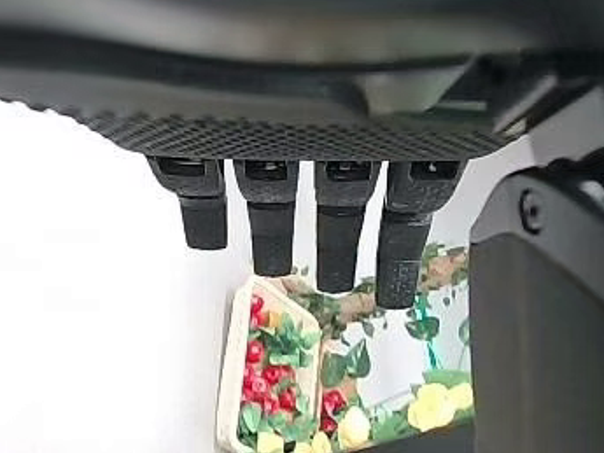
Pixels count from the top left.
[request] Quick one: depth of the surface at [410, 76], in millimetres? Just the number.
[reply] 60
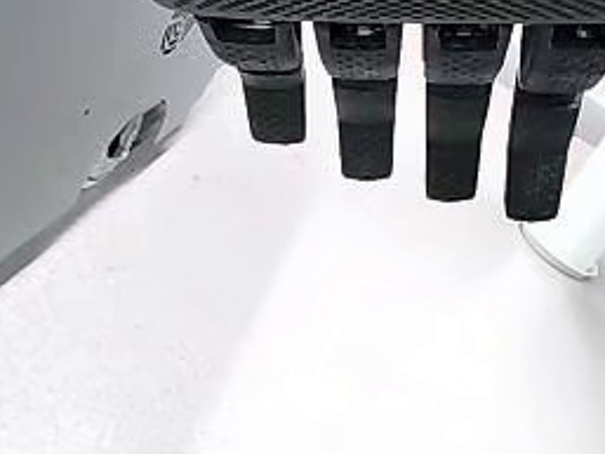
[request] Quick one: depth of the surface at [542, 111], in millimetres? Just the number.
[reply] 131
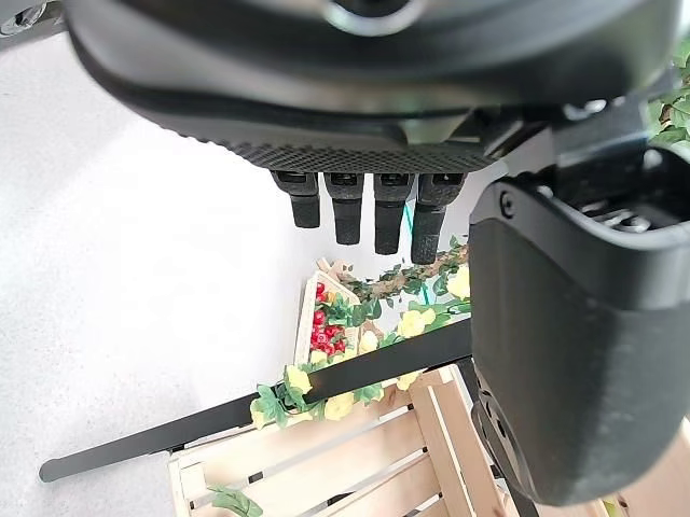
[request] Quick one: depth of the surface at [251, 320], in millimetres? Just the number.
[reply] 1061
